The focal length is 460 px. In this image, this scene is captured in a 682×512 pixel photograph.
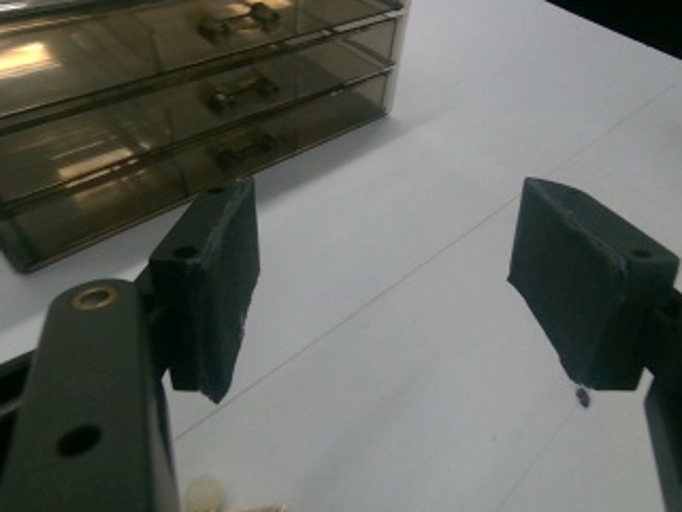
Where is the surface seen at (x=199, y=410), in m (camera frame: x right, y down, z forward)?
(-0.052, 0.057, 0.173)

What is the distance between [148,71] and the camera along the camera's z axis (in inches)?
7.42

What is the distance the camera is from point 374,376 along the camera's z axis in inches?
7.41

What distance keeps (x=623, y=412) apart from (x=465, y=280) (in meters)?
0.09

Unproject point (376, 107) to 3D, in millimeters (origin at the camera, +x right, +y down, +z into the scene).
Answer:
(23, -97, 304)

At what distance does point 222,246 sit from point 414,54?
34.7 centimetres

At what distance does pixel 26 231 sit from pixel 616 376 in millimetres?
215

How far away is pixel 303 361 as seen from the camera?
0.19 metres

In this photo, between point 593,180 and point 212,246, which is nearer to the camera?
point 212,246

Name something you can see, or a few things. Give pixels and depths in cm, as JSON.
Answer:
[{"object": "drawer box", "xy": [150, 97], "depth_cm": 19.6}]

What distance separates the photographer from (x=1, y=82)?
15.8 cm

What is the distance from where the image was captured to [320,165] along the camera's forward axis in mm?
275

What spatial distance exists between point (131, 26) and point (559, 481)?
232 millimetres

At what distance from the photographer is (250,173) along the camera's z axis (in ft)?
0.86

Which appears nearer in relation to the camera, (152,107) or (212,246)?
(212,246)

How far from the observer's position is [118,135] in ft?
0.65

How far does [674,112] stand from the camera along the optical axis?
363 mm
